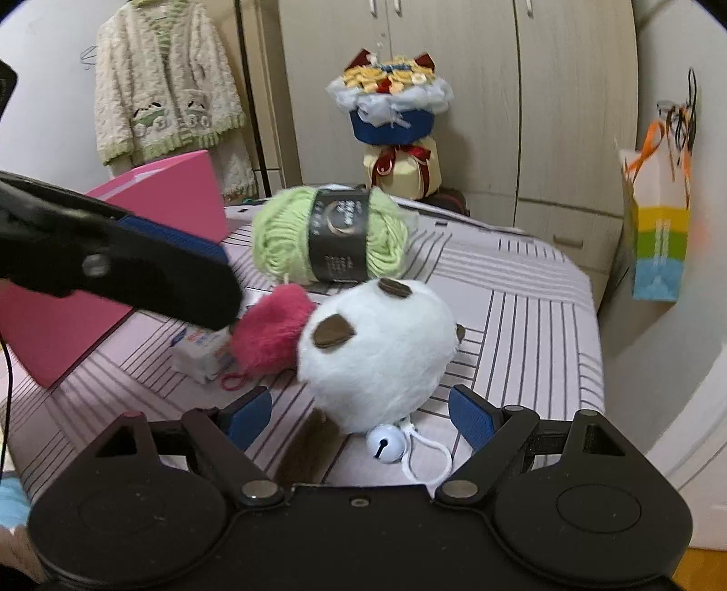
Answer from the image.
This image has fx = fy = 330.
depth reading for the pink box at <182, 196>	31 centimeters
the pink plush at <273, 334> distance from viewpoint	18 centimeters
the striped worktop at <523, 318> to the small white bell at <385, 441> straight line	15 centimeters
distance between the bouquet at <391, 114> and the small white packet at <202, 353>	64 centimeters
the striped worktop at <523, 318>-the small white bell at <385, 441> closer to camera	The small white bell
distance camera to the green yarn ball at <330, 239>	23 centimeters
